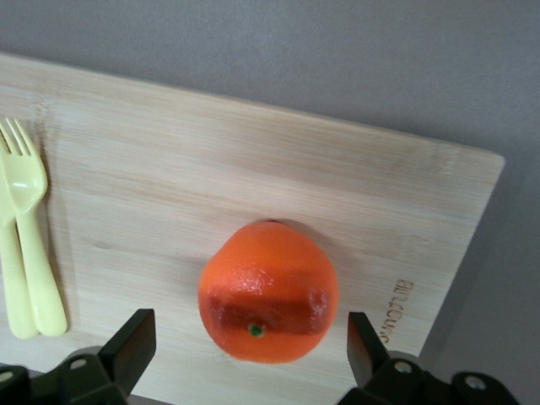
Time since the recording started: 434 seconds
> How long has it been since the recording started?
434 seconds.
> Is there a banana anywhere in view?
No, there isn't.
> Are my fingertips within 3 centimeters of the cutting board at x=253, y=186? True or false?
false
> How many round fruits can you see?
There is one round fruit.
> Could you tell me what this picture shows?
An orange fruit rests on a pale wooden board with pale yellow utensils at the left, while black gripper fingers reach in from below.
